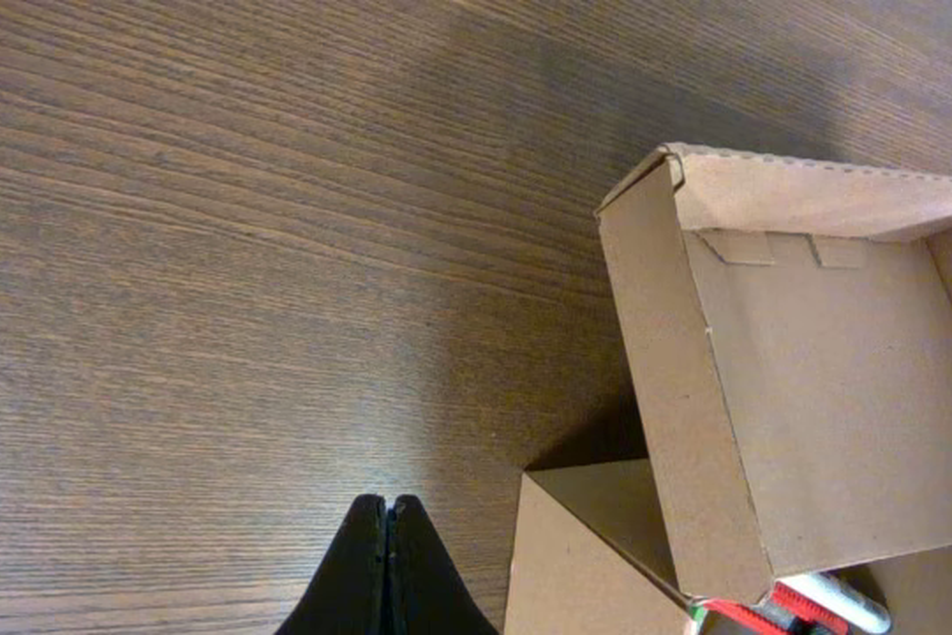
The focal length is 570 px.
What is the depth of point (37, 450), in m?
0.20
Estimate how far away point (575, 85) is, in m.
0.24
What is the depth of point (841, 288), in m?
0.23
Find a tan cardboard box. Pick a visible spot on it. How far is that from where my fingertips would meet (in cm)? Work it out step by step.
Where the fingertips would meet: at (389, 522), depth ≈ 9.5 cm
Tan cardboard box: at (783, 256), depth ≈ 22.4 cm
Forward = object depth - fingertip depth = 22.4 - 9.5 = 12.9 cm
Right of the fingertips ≈ 15.4 cm
Down from the fingertips ≈ -5.8 cm
Distance = √(forward² + right² + down²) = √(12.9² + 15.4² + (-5.8)²) = 20.9 cm
